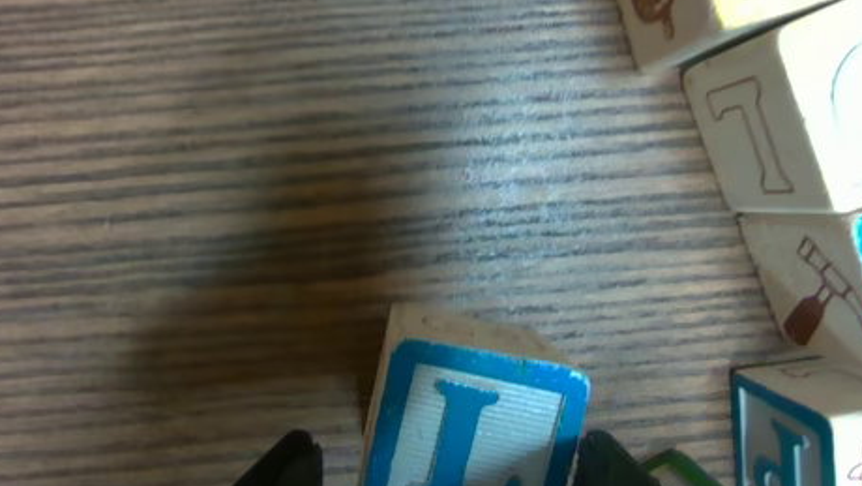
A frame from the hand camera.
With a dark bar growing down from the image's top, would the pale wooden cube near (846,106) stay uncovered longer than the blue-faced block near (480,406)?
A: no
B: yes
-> A
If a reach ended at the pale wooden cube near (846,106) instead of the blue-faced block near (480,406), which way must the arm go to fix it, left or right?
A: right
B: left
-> B
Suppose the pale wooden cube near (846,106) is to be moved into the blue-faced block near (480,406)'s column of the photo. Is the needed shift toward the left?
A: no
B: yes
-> B
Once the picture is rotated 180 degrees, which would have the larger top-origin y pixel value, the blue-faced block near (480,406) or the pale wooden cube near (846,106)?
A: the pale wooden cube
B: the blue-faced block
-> A
